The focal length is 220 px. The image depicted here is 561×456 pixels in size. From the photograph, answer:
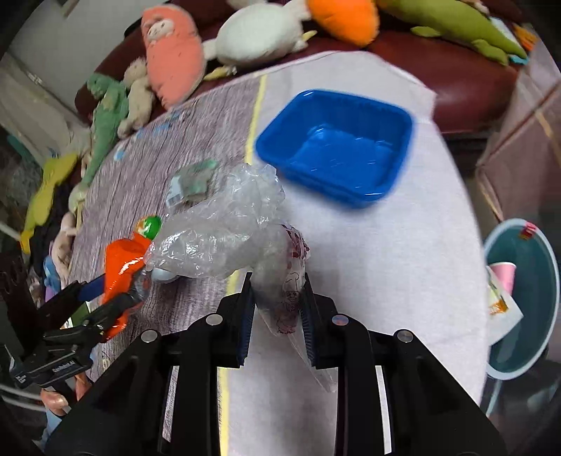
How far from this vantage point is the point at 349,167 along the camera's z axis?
8.81 inches

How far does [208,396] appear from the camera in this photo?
0.137 ft

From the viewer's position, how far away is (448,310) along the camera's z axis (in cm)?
13.5

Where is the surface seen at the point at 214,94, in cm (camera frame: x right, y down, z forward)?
(-14.5, -29.8, 41.1)

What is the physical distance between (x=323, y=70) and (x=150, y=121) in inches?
27.35

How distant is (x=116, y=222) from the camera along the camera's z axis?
1.212 feet

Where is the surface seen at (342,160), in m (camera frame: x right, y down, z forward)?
(0.074, -0.074, 0.230)

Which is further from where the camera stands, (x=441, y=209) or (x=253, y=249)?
(x=441, y=209)

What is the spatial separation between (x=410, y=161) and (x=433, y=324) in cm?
16.9

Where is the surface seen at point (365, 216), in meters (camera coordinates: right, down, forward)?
(0.085, -0.009, 0.198)

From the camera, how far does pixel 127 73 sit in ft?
2.03

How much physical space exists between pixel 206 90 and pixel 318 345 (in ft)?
2.49

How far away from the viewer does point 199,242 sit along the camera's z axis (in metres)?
0.10

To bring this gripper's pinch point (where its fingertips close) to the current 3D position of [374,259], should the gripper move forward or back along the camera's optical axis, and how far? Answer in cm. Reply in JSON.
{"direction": "forward", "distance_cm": 5.1}

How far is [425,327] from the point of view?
0.455 feet

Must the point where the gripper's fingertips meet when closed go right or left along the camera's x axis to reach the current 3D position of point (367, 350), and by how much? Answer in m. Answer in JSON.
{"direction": "right", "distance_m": 0.028}

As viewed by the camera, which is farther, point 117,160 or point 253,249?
point 117,160

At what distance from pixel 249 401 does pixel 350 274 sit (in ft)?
0.54

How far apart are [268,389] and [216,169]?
28.9cm

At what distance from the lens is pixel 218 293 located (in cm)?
22.3

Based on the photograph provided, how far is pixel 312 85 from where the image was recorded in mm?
305

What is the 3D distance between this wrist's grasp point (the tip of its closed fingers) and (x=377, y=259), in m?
0.10

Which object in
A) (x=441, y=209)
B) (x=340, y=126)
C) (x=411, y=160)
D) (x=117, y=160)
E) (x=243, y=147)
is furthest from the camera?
(x=117, y=160)

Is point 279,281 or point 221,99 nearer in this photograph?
point 279,281

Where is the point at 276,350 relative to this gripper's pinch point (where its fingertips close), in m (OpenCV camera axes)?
(-0.003, 0.079, 0.048)

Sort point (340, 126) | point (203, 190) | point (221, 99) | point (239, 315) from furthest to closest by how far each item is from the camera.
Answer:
point (221, 99) > point (203, 190) > point (340, 126) > point (239, 315)

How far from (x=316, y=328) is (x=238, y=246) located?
0.05 m
